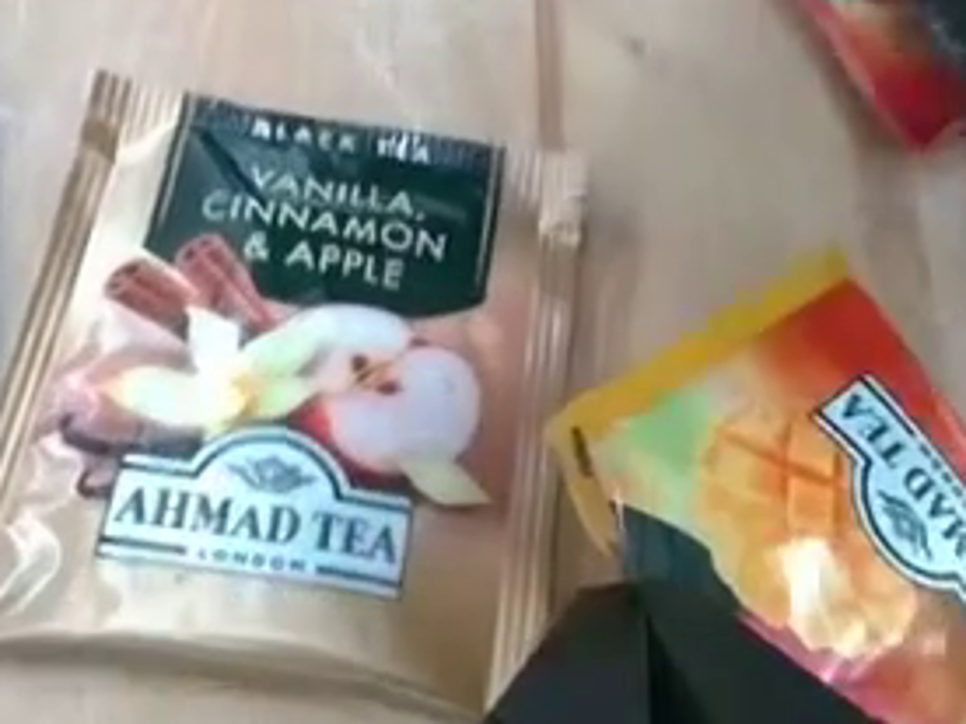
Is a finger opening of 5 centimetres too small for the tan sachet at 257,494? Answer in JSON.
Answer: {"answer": true}
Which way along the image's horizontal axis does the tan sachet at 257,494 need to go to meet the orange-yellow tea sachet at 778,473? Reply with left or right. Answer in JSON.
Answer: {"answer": "right"}
